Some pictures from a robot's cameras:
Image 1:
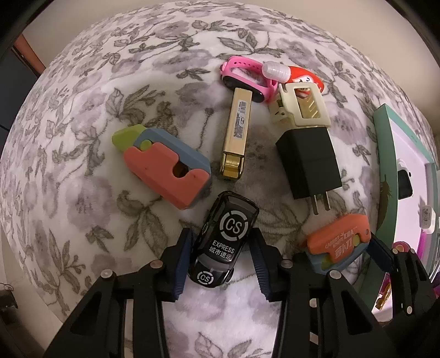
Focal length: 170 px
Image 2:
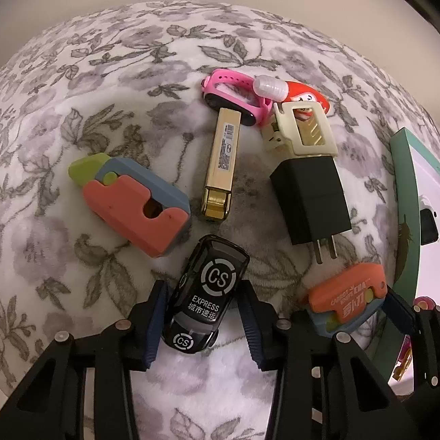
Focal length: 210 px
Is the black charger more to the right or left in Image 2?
right
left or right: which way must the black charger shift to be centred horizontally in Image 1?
left
